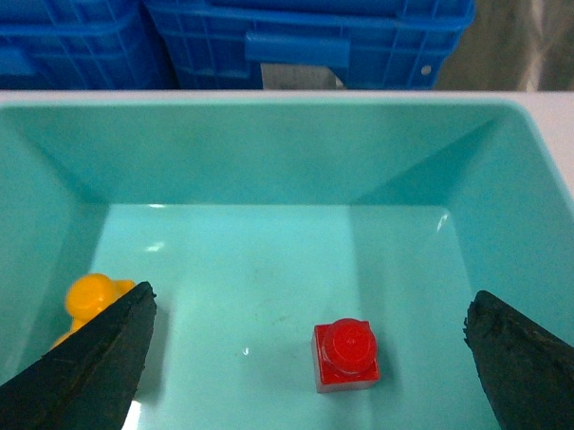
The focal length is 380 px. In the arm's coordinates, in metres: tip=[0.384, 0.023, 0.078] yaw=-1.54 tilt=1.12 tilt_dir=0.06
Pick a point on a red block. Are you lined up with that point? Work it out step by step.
Red block: at (346, 355)
Spot straight below the gripper: (302, 392)
Gap right in the image ≈ 0.020 m
Gap up in the image ≈ 0.008 m
Image right, in the arm's axes = (cos(yaw), sin(yaw)) = (cos(-1.54), sin(-1.54)) = (0.031, -1.000)
Image up, in the arm's axes = (-sin(yaw), cos(yaw)) = (1.000, 0.031)
Move = gap right · image right + gap up · image up = 0.020 · (0.031, -1.000) + 0.008 · (1.000, 0.031) = (0.009, -0.020) m
Goal = tip + move = (0.384, 0.023) + (0.009, -0.020) = (0.393, 0.003) m
Length of the move = √(0.009² + (-0.020)²) = 0.022 m
Lined up (within 0.02 m)? 0.022 ≥ 0.02, so no
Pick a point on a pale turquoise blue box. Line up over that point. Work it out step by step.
Pale turquoise blue box: at (252, 156)
Spot straight below the gripper: (302, 392)
Gap right in the image ≈ -0.031 m
Gap up in the image ≈ 0.132 m
Image right, in the arm's axes = (cos(yaw), sin(yaw)) = (cos(-1.54), sin(-1.54)) = (0.031, -1.000)
Image up, in the arm's axes = (-sin(yaw), cos(yaw)) = (1.000, 0.031)
Move = gap right · image right + gap up · image up = -0.031 · (0.031, -1.000) + 0.132 · (1.000, 0.031) = (0.131, 0.035) m
Goal = tip + move = (0.384, 0.023) + (0.131, 0.035) = (0.515, 0.058) m
Length of the move = √(0.131² + 0.035²) = 0.136 m
Lined up before moving (within 0.02 m)? 0.136 ≥ 0.02, so no
